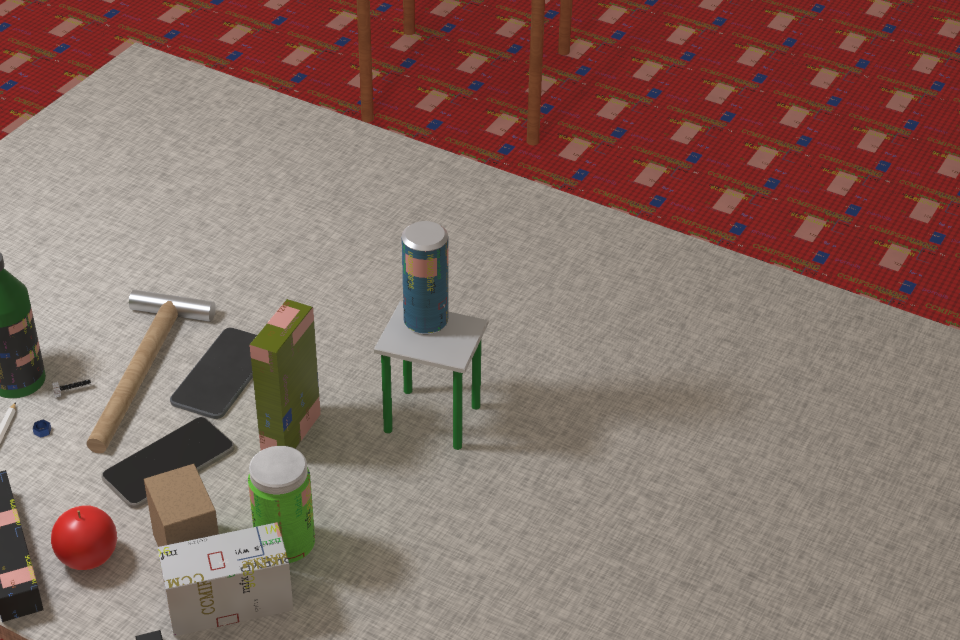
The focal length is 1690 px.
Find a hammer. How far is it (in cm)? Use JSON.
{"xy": [145, 355], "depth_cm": 213.5}
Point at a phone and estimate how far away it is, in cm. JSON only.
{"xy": [217, 376], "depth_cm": 213.0}
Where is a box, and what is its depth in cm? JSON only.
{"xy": [226, 578], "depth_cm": 179.6}
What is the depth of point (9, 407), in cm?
208.3
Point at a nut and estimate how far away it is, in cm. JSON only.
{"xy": [41, 425], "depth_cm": 206.6}
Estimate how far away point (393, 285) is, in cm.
228.1
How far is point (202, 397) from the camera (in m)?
2.10
